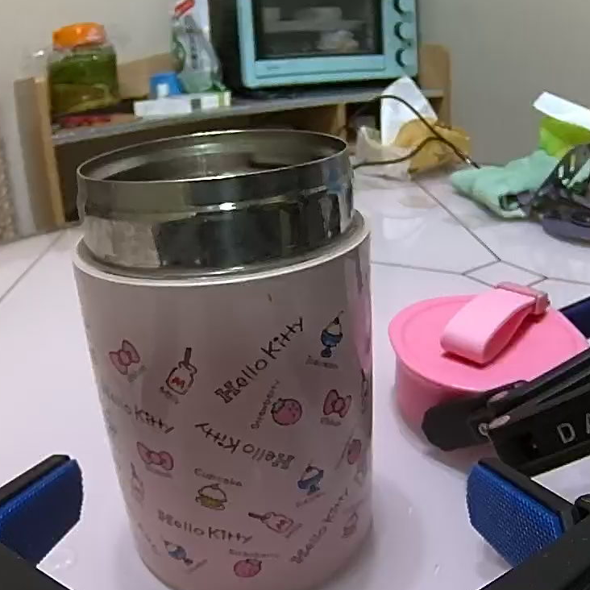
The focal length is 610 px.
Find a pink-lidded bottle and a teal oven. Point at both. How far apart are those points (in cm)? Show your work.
Pink-lidded bottle: pixel (224, 251), depth ≈ 13.2 cm
Teal oven: pixel (292, 18), depth ≈ 115.4 cm
Offset in the image plane ≈ 60.8 cm
Depth offset = 115.4 − 13.2 = 102.2 cm
Distance = √(offset in the image plane² + depth offset²) = √(60.8² + 102.2²) = 118.9 cm
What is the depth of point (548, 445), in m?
0.16
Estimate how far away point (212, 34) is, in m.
1.15
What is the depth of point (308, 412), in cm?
15.1
